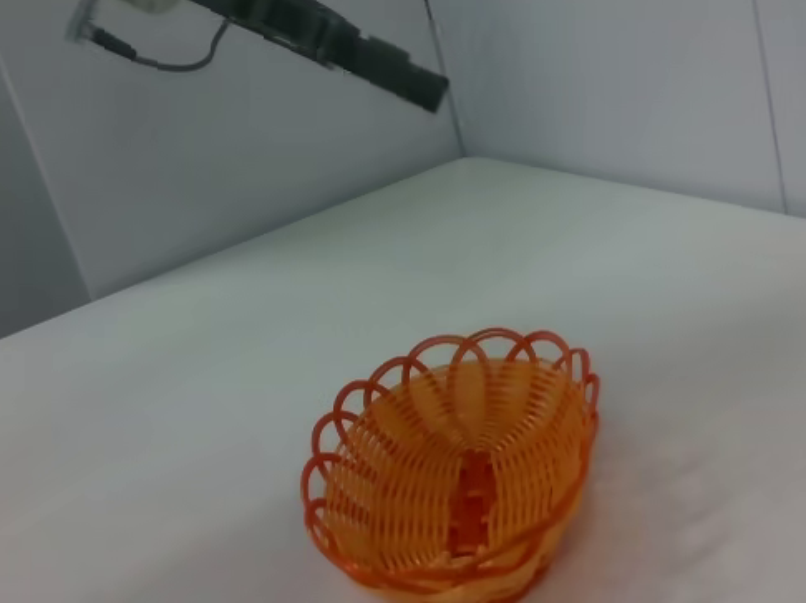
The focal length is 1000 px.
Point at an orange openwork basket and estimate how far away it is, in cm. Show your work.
Pixel: (443, 499)
Edges: (311, 459), (588, 470)
Span in the image = √((588 − 311)² + (470 − 459)²) = 277 px
Actual span ≈ 12.4 cm
Distance from the camera = focal length × actual span ÷ span in the image = 1000 × 12.4 ÷ 277 = 44.8 cm
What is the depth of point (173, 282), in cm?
88.1
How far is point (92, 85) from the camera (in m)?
0.874
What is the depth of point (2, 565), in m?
0.509
